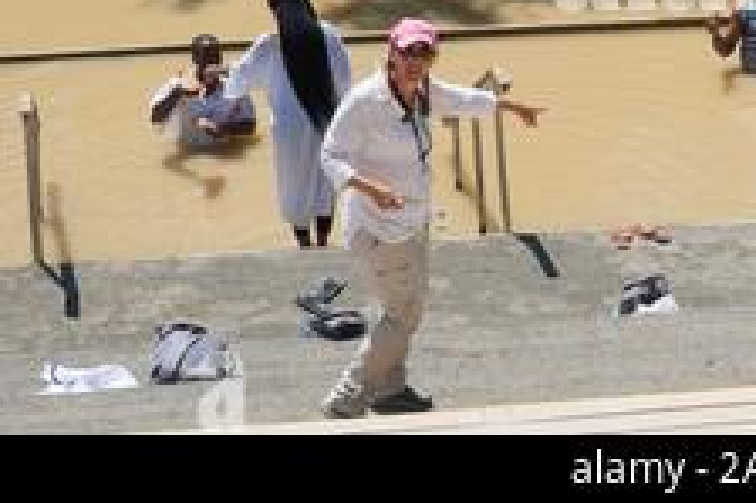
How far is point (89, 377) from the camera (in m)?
13.170
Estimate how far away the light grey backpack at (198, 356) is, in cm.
1338.0
